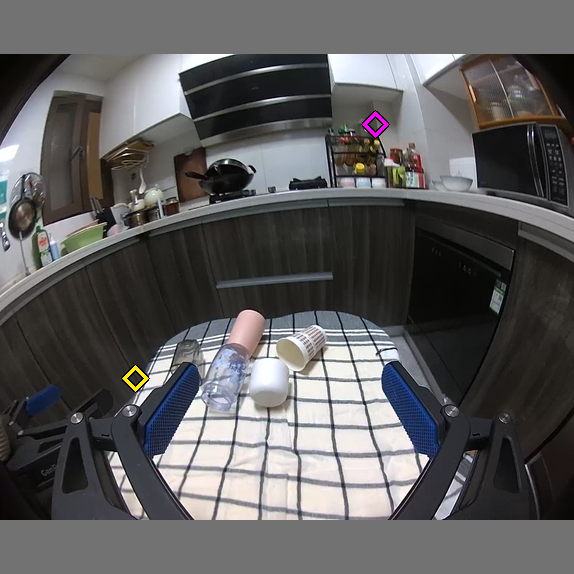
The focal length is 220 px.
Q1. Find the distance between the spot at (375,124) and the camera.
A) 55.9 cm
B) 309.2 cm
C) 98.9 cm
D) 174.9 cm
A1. C

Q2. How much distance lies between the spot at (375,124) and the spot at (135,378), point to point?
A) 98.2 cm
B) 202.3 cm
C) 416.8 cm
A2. B

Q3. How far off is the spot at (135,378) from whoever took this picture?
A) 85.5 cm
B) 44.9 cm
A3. A

